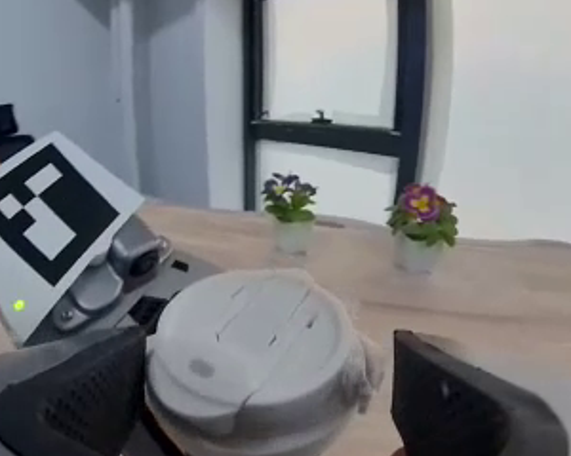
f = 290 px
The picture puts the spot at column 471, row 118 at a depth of 0.9 m.
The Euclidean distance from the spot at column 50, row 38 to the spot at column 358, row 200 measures 2.2 m.
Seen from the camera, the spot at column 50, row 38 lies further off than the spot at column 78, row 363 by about 1.3 m.
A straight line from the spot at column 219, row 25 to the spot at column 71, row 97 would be 1.2 m long.
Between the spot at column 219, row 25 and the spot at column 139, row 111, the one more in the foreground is the spot at column 219, row 25.
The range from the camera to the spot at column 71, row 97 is 1.6 m.
